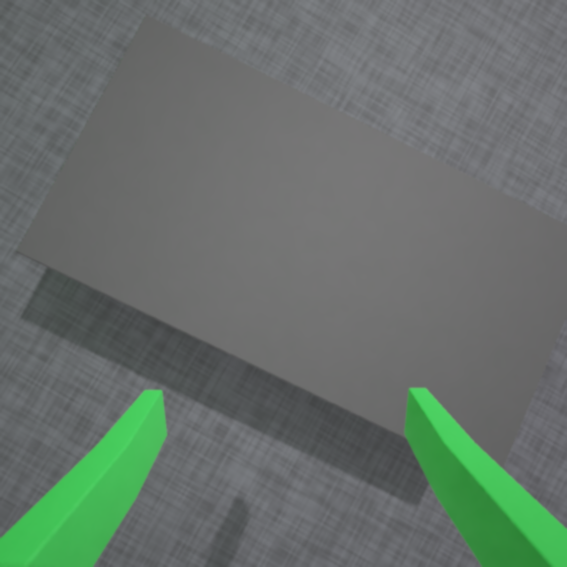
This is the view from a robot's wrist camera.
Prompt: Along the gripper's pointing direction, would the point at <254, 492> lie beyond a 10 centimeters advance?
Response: No

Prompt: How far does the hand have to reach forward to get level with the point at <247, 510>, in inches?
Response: 2.6 inches

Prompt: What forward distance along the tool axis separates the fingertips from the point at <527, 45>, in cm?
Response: 15.6 centimeters

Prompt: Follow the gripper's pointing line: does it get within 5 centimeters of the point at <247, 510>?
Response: No

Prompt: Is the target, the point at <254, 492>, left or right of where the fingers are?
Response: Left

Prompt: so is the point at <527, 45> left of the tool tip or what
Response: No

